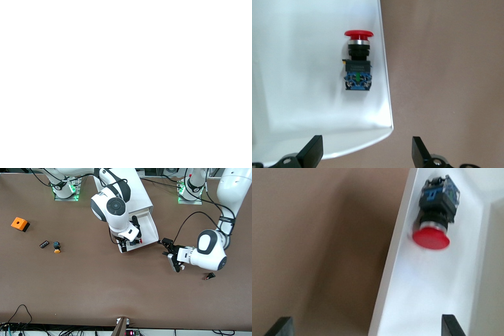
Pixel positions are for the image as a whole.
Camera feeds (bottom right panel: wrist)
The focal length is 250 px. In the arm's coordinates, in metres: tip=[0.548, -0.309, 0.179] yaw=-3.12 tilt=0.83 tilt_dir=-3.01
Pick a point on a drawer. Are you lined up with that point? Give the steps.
Drawer: pixel (460, 282)
Where the gripper would land if lowered straight down: (260, 281)
Error right in the image ≈ 0.214 m
Error up in the image ≈ -0.020 m
Image right, in the arm's axes = (cos(yaw), sin(yaw)) = (cos(-3.12), sin(-3.12)) = (-1.000, -0.022)
Image up, in the arm's axes = (-sin(yaw), cos(yaw)) = (0.022, -1.000)
Move = error right × image right + error up × image up = 0.214 × (-1.000, -0.022) + (-0.020) × (0.022, -1.000) = (-0.214, 0.015) m
Target = tip + move = (0.548, -0.309) + (-0.214, 0.015) = (0.334, -0.294) m
Distance to move = √((-0.214)² + 0.015²) = 0.215 m
Lined up (within 0.02 m)? 0.215 ≥ 0.02, so no
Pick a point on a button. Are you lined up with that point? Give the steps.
Button: pixel (435, 212)
Where the gripper would land if lowered straight down: (260, 281)
Error right in the image ≈ 0.135 m
Error up in the image ≈ 0.077 m
Image right, in the arm's axes = (cos(yaw), sin(yaw)) = (cos(-3.12), sin(-3.12)) = (-1.000, -0.022)
Image up, in the arm's axes = (-sin(yaw), cos(yaw)) = (0.022, -1.000)
Move = error right × image right + error up × image up = 0.135 × (-1.000, -0.022) + 0.077 × (0.022, -1.000) = (-0.133, -0.080) m
Target = tip + move = (0.548, -0.309) + (-0.133, -0.080) = (0.415, -0.389) m
Distance to move = √((-0.133)² + (-0.080)²) = 0.155 m
Lined up (within 0.02 m)? 0.155 ≥ 0.02, so no
